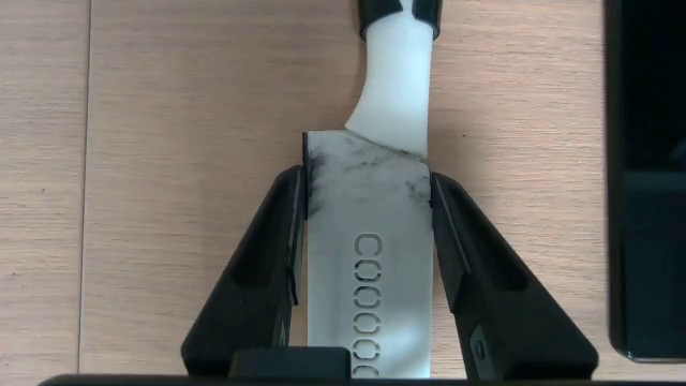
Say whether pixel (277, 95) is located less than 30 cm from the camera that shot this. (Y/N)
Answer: Y
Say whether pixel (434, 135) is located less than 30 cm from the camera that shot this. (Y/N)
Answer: Y
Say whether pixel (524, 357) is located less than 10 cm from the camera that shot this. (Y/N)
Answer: Y
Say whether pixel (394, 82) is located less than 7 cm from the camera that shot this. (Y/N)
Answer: N
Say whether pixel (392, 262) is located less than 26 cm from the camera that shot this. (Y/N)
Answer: Y
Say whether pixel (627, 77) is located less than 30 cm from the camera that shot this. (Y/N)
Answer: Y
